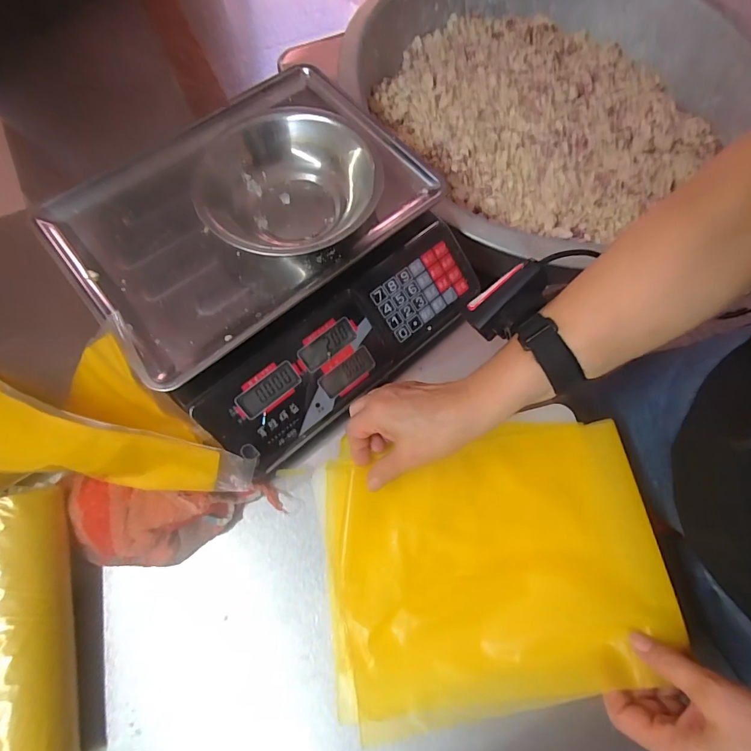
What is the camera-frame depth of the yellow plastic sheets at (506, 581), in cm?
37.0
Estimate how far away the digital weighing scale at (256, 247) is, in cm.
43.1
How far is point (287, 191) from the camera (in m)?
0.387
